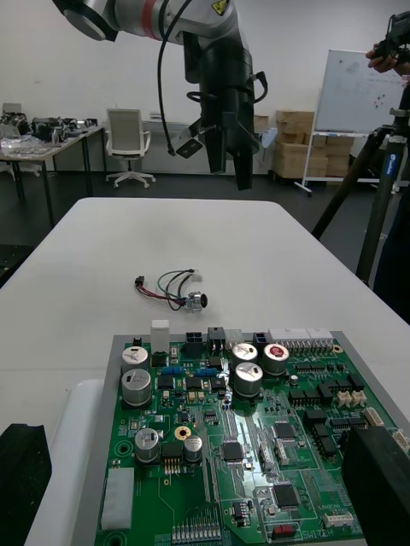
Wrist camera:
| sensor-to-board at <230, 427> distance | 196 millimeters |
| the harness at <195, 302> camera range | 559 millimeters |
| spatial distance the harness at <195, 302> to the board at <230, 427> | 367 millimeters |
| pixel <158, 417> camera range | 199 millimeters |
